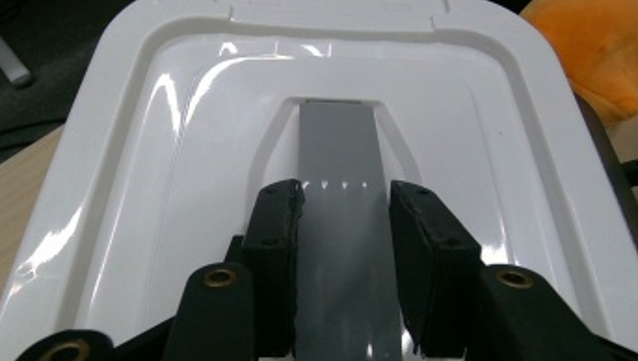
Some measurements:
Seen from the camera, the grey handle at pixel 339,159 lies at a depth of 4.6 inches.
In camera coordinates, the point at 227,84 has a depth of 6.1 inches.
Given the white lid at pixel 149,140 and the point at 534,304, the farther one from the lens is the white lid at pixel 149,140.
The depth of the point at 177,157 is 5.1 inches.
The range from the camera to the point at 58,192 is 4.1 inches.
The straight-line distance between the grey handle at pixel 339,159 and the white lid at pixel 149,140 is 2.6 inches.
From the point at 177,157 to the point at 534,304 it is 4.2 inches.
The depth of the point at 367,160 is 4.7 inches.
